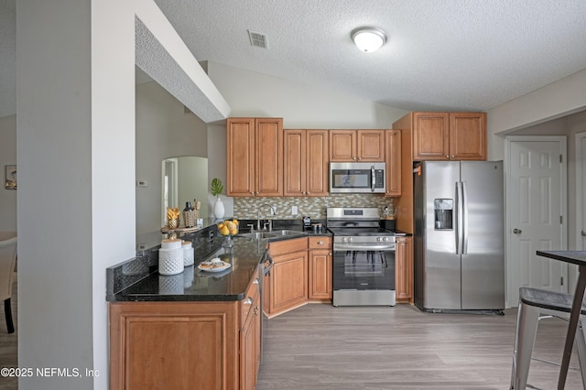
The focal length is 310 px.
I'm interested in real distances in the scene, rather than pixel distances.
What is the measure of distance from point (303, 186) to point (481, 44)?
240 cm

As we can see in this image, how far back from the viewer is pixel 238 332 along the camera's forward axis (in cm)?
148

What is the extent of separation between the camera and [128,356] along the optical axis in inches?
56.4

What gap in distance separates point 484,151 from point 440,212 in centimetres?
104

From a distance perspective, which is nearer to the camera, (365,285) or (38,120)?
(38,120)

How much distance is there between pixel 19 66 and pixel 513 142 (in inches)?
182

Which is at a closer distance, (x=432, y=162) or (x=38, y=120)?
(x=38, y=120)

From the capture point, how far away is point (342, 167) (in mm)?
4113

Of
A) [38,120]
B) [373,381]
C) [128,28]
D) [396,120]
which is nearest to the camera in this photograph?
[38,120]

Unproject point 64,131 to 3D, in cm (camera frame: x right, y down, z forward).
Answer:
(-100, -28, 136)

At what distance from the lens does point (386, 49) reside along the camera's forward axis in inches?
119

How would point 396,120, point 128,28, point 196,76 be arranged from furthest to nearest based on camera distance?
point 396,120 > point 196,76 > point 128,28

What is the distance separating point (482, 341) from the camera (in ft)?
9.55

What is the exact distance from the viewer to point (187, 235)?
2.55 meters

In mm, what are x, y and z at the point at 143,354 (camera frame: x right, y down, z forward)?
(-692, 738, 1433)

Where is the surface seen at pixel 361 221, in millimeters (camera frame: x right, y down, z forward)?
(971, 371, 4414)

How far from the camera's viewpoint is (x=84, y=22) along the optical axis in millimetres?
1351

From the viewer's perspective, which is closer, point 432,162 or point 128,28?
point 128,28

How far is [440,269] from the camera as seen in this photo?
3.64m

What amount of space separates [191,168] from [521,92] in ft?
19.6

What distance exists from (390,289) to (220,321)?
287 cm

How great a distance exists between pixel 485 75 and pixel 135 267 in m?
3.53

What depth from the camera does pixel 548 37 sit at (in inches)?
95.0
